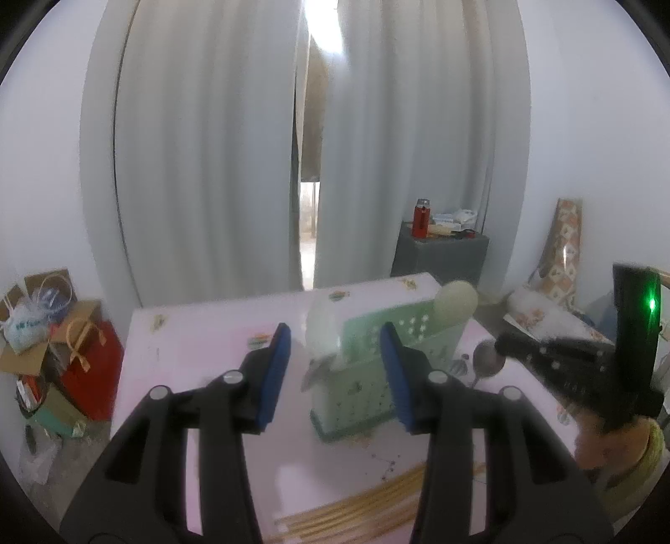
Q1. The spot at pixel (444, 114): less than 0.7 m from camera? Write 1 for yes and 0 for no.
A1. 0

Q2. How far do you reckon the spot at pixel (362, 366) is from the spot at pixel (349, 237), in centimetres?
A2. 111.6 cm

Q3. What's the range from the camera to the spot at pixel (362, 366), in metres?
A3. 0.211 m

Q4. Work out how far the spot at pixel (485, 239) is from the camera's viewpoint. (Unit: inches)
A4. 54.0 in

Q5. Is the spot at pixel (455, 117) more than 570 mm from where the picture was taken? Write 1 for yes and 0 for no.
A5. 1

